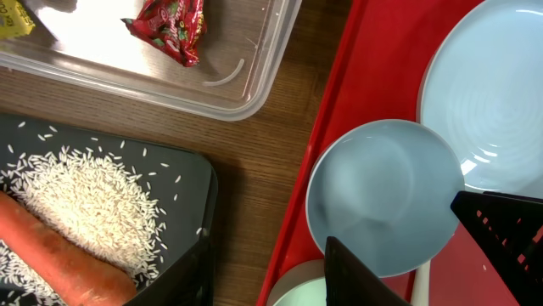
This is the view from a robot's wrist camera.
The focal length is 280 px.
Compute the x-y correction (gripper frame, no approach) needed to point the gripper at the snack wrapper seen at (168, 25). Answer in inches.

left by 2.7 in and up by 2.7 in

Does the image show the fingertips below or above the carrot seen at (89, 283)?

above

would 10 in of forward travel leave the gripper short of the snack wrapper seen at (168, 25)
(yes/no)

no

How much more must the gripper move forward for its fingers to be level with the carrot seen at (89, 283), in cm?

7.3 cm

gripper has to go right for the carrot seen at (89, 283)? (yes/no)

no

